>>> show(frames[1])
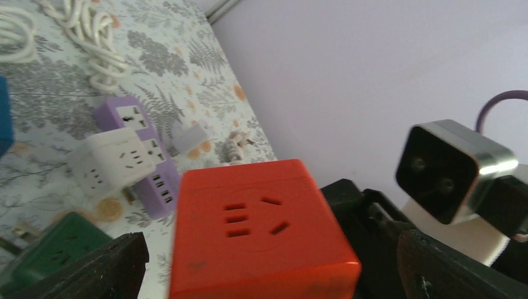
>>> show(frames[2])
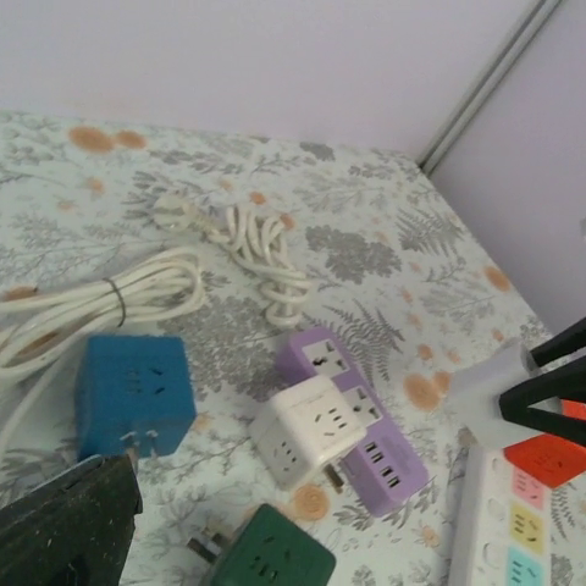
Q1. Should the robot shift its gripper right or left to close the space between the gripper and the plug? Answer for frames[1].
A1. left

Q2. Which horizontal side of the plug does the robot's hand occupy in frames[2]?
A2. right

